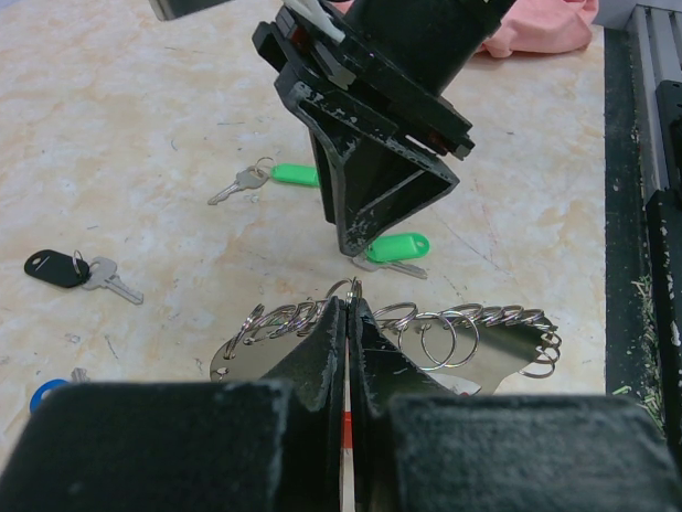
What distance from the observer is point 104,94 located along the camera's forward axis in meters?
0.42

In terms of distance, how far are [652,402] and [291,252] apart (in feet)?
0.82

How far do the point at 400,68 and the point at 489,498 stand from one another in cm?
17.5

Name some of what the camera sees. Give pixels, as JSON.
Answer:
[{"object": "keyring", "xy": [429, 337]}]

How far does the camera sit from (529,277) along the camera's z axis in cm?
30.1

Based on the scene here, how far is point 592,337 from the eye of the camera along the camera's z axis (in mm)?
273

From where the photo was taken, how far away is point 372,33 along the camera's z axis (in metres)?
0.17

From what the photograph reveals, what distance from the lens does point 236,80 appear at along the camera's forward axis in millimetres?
445

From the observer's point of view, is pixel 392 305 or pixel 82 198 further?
pixel 82 198

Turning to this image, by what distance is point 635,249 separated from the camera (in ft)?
1.11

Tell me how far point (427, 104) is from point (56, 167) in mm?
325

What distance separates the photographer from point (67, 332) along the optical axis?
265 mm

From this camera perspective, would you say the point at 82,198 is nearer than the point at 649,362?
No

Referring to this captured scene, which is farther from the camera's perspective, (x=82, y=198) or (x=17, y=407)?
(x=82, y=198)

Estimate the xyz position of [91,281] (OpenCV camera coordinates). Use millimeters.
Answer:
(-166, 17, 286)

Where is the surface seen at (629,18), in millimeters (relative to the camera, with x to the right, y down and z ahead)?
(400, -329, 584)

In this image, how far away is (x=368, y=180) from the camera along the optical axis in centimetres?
21.5

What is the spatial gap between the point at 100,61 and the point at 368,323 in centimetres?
49.0
